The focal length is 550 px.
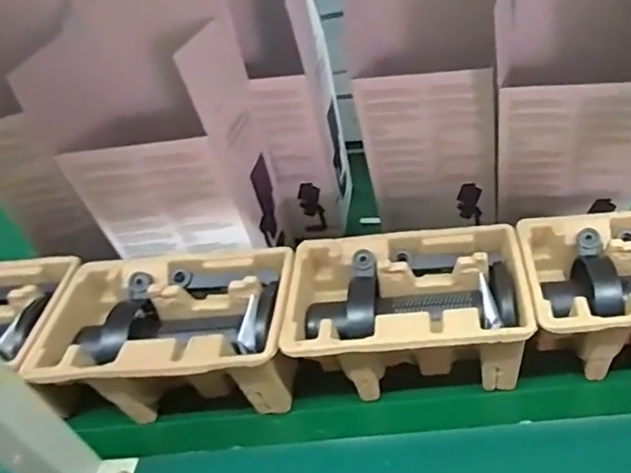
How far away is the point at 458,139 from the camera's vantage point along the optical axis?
599 mm

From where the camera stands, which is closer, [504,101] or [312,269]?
[504,101]

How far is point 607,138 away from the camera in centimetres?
52.4

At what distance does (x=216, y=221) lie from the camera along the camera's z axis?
23.50 inches

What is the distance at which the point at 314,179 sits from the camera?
70.1 centimetres

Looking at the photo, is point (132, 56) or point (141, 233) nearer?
point (141, 233)

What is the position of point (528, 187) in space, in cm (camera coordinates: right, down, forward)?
(24.0, -5.6, 59.0)

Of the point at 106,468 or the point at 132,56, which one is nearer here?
the point at 106,468

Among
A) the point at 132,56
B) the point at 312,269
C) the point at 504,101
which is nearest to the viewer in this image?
the point at 504,101

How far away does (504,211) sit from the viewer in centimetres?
61.9

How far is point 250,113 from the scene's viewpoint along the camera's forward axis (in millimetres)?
616

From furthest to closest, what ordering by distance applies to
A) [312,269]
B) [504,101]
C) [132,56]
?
[132,56] > [312,269] > [504,101]

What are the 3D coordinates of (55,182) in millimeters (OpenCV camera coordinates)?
(-289, -60, 712)

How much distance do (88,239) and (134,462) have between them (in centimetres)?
30.2

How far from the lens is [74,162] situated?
1.869 feet

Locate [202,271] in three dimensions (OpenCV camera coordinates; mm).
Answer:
(-112, 38, 609)

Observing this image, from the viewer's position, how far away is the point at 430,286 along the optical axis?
55.2cm

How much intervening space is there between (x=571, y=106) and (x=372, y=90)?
207 millimetres

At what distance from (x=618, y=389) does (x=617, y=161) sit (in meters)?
0.236

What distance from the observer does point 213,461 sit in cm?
54.0

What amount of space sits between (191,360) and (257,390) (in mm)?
69

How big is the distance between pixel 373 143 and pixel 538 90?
193 mm

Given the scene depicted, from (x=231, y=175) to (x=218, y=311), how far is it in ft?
0.459
